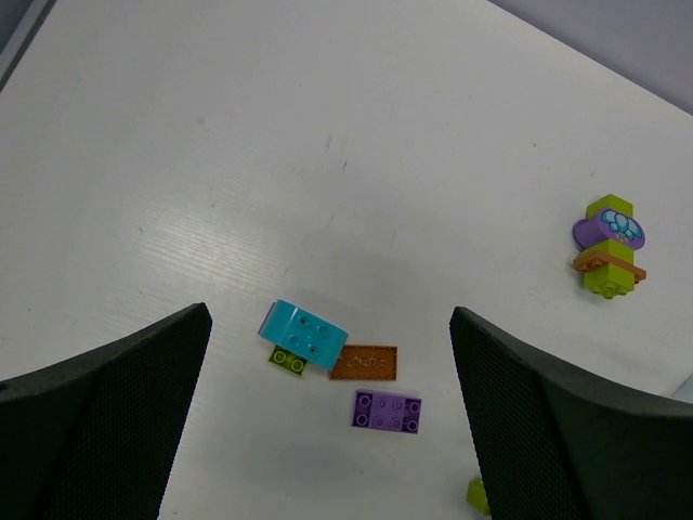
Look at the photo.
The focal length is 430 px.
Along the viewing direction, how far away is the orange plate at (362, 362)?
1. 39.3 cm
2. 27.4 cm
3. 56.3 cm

1

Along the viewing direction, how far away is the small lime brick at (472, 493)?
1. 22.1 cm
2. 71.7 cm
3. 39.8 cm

3

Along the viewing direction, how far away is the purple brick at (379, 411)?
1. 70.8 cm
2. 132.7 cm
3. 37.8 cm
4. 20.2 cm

3

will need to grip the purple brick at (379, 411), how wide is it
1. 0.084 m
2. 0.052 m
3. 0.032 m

3

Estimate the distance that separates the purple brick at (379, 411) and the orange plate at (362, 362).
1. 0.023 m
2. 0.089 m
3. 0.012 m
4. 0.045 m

4

